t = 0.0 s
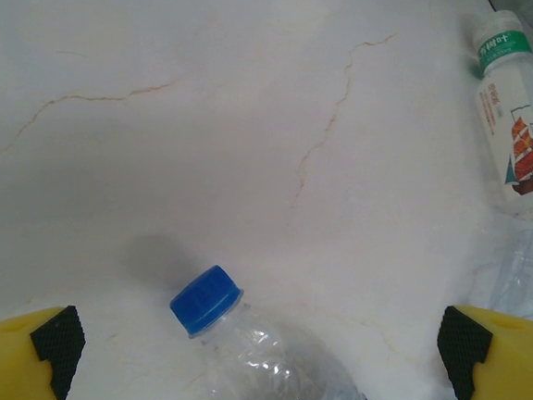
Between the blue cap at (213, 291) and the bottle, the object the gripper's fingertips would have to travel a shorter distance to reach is the blue cap.
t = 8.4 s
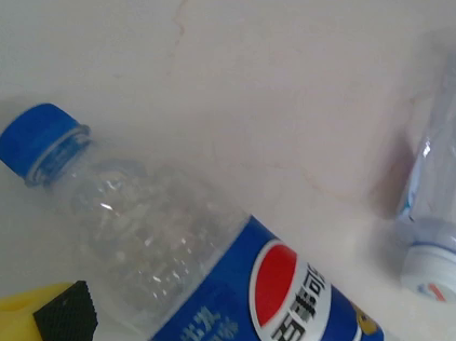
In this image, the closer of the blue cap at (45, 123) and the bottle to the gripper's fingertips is the blue cap.
